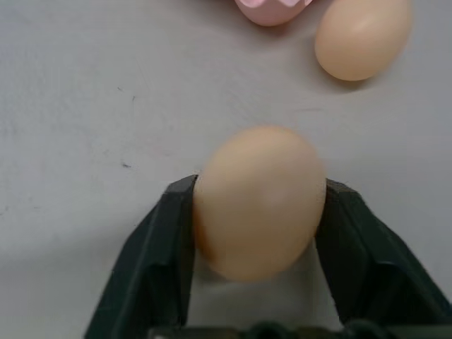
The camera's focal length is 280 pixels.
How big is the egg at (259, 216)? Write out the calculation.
Physical size ≈ 4.6 cm
Edges: (259, 126), (259, 280)
Size in the image = 280 − 126 = 154 px
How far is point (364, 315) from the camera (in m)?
0.068
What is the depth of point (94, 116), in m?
0.112
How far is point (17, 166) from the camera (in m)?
0.101
